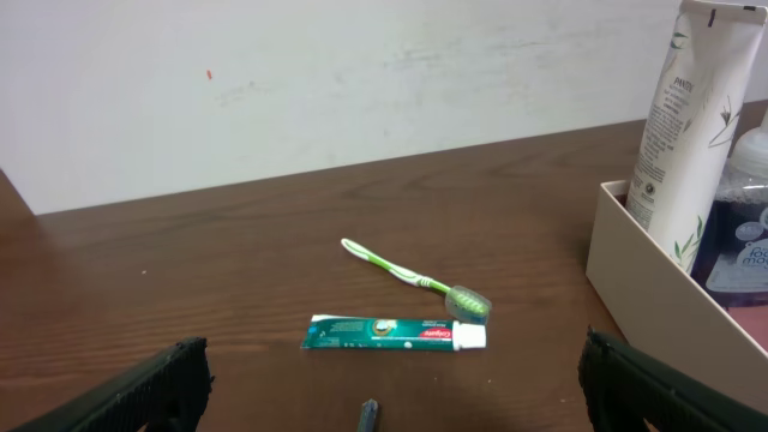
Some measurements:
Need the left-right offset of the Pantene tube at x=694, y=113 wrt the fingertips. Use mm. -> right 168
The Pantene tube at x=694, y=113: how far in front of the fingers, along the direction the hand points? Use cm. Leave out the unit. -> 14.3
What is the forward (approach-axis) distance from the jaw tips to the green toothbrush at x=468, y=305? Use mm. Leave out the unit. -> 174
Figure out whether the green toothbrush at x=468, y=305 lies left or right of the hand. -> right
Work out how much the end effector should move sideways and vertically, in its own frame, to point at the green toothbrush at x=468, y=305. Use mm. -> right 64; down 125
